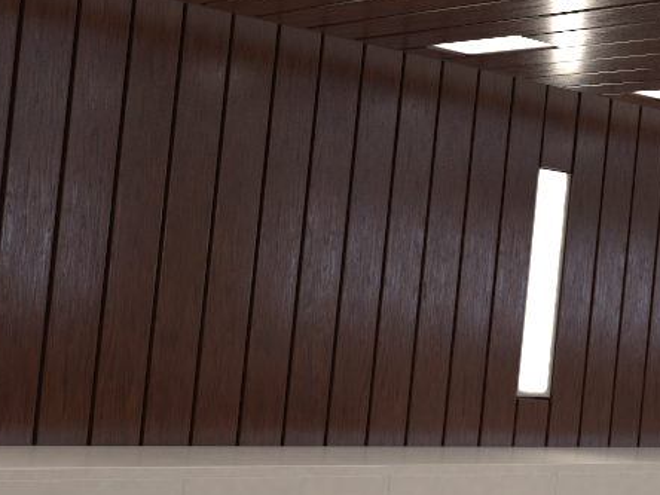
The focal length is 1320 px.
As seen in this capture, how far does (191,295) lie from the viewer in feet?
16.5

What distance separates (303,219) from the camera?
5.36 m

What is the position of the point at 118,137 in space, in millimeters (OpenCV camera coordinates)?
(-783, -407, 4826)

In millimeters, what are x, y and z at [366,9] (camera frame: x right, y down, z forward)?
(114, -758, 4208)

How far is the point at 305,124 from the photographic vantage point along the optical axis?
5312 millimetres

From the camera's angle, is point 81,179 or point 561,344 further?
point 561,344

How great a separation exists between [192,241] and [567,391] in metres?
2.23

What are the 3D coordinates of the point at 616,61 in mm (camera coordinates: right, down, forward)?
(1016, -663, 4770)

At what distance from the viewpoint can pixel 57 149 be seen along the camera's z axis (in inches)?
183

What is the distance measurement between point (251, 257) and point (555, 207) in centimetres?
174

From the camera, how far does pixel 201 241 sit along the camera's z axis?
16.5 feet

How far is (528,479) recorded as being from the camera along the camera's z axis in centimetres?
561

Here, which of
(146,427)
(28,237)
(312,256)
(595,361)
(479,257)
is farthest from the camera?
(595,361)

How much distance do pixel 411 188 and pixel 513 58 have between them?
96 centimetres

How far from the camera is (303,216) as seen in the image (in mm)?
5356

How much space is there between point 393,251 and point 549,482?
1181 millimetres

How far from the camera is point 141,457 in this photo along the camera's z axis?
466 cm

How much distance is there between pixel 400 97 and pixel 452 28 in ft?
4.06

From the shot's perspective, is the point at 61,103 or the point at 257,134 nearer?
the point at 61,103

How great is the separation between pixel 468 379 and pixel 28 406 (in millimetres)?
2140

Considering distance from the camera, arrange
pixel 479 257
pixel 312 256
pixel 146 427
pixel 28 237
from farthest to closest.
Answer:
1. pixel 479 257
2. pixel 312 256
3. pixel 146 427
4. pixel 28 237

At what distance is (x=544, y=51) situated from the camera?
15.4 feet
